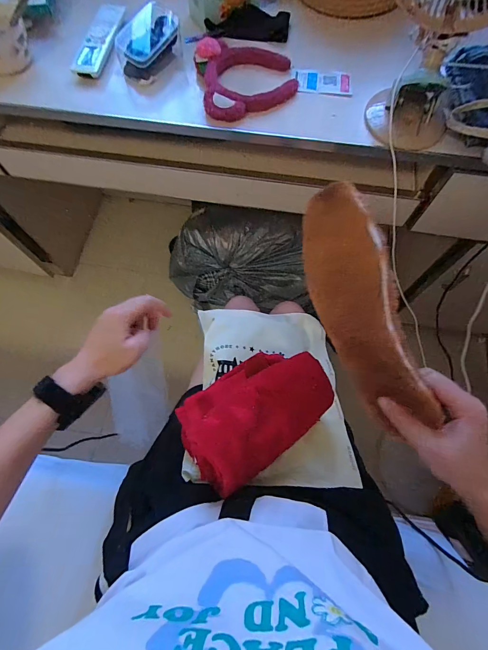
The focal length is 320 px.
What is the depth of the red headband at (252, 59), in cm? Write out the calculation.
Opposite edges: (203, 83), (298, 83)
Physical size ≈ 16.3 cm
Apparent size = 298 - 203 = 95 px
Distance = focal length * physical size / apparent size = 320 * 16.3 / 95 = 54.9 cm
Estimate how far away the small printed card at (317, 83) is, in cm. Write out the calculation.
Opposite edges: (291, 76), (350, 80)
Physical size ≈ 10.3 cm
Apparent size = sqrt((350 - 291)^2 + (80 - 76)^2) = 59 px
Distance = focal length * physical size / apparent size = 320 * 10.3 / 59 = 55.9 cm
